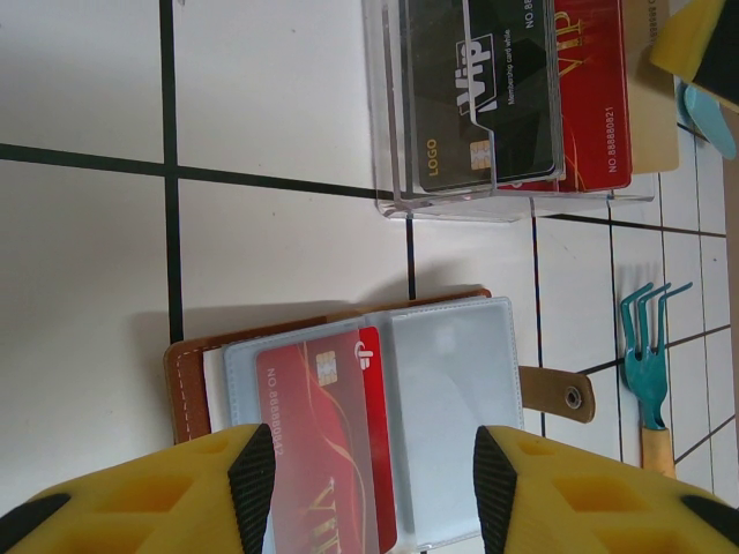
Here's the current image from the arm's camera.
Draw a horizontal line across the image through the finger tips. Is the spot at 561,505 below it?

yes

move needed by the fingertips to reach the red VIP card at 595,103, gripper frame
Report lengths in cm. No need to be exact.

9 to the right, 5 up, 14 forward

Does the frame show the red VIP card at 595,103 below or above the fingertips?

above

